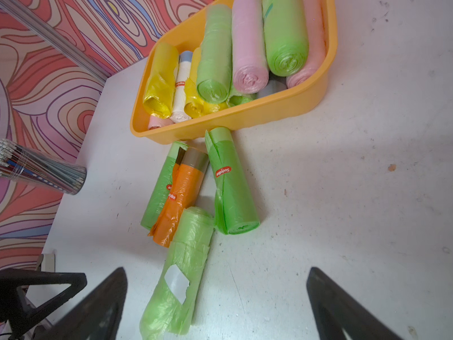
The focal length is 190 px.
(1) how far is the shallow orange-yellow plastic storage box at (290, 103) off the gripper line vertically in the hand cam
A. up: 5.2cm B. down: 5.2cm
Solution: A
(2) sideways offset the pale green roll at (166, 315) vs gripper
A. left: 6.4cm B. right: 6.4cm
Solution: A
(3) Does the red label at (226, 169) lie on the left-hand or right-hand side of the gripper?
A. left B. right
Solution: B
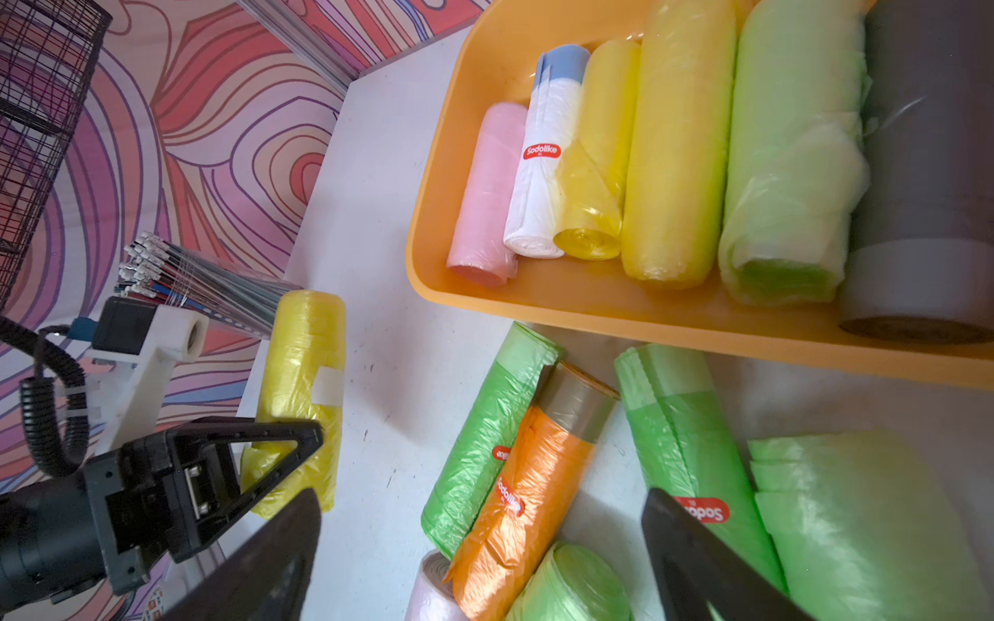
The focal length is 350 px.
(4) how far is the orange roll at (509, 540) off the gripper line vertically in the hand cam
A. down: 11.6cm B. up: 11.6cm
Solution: A
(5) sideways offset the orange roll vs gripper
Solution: Right: 1.6cm
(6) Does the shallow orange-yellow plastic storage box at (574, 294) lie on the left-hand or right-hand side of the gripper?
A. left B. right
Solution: B
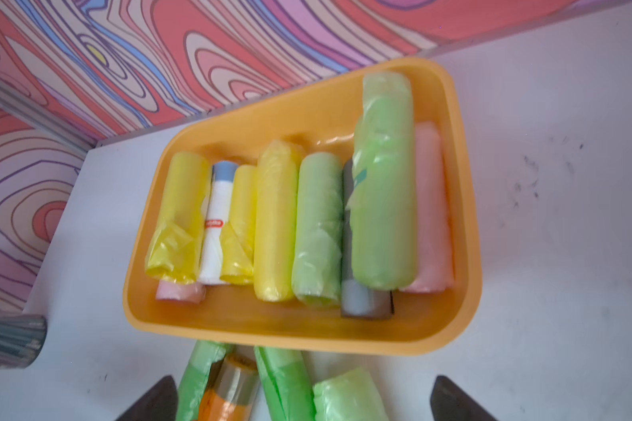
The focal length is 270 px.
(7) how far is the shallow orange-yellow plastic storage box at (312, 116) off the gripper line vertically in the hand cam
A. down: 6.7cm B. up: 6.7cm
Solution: B
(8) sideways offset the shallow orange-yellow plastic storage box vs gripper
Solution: Right: 0.8cm
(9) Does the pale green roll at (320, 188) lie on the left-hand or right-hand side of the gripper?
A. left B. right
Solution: B
